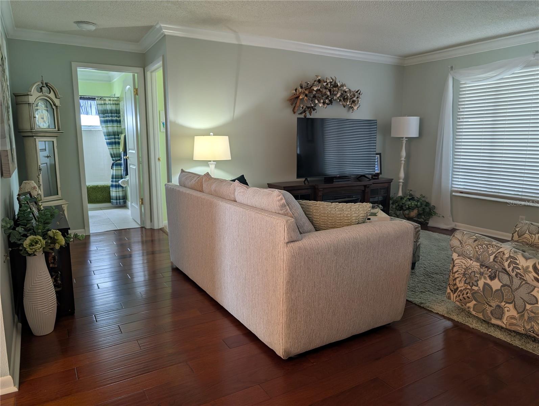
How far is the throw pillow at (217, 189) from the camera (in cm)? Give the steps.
Edge pixels: (202, 182), (235, 191)
True size ≈ 24.8 cm
Size in the image = √((235 − 202)² + (191 − 182)²) = 34 px
Focal length ≈ 380 px
Distance = focal length × true size ÷ size in the image = 380 × 24.8 ÷ 34 = 277.2 cm
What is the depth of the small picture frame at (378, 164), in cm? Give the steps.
Edge pixels: (379, 152), (377, 176)
True size ≈ 34.8 cm
Size in the image = √((379 − 377)² + (176 − 152)²) = 24 px
Distance = focal length × true size ÷ size in the image = 380 × 34.8 ÷ 24 = 551.0 cm
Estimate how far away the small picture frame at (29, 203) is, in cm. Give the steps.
Edge pixels: (28, 191), (35, 219)
True size ≈ 20.4 cm
Size in the image = √((35 − 28)² + (219 − 191)²) = 29 px
Distance = focal length × true size ÷ size in the image = 380 × 20.4 ÷ 29 = 267.3 cm
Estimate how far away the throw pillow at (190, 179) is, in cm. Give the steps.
Edge pixels: (178, 177), (202, 184)
True size ≈ 22.0 cm
Size in the image = √((202 − 178)² + (184 − 177)²) = 25 px
Distance = focal length × true size ÷ size in the image = 380 × 22.0 ÷ 25 = 334.4 cm
